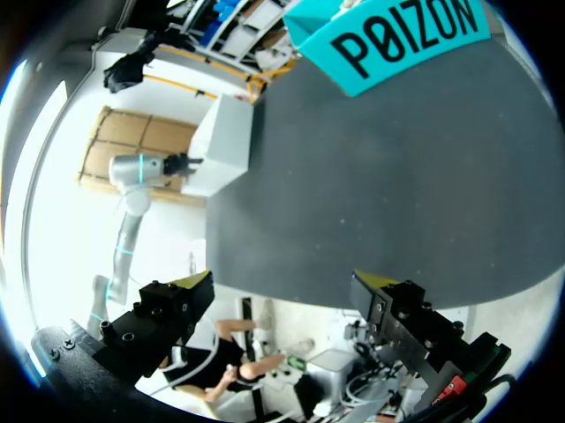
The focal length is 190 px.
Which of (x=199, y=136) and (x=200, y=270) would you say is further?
(x=200, y=270)

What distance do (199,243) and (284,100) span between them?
1.225 metres

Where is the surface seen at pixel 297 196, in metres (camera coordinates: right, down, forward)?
(0.030, -0.027, 0.390)

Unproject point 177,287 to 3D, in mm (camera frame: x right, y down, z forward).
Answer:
(-52, 39, 76)

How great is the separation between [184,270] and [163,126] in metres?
1.345

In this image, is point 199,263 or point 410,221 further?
point 199,263

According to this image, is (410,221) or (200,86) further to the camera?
(200,86)

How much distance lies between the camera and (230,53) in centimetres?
166.3

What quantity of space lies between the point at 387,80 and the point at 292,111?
0.267 meters

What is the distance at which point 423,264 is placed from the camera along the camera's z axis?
18.6cm

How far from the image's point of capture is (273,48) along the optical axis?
1.735 meters

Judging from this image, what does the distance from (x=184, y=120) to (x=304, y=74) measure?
1.703 m

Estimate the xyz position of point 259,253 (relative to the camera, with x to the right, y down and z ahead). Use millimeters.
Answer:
(-59, 112, 464)

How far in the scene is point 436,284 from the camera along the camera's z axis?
0.540 ft

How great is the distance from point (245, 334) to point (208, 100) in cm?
266.1

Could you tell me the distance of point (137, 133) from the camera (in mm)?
1212

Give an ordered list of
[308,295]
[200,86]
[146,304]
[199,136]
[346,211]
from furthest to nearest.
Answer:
[200,86] → [199,136] → [308,295] → [346,211] → [146,304]

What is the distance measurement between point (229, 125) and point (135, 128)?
1420 millimetres

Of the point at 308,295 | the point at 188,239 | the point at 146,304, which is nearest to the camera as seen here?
the point at 146,304

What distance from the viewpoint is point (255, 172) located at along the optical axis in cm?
54.4

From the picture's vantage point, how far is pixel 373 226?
0.254 meters

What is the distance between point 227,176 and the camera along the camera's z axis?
62.2 centimetres

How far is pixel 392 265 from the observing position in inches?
8.68
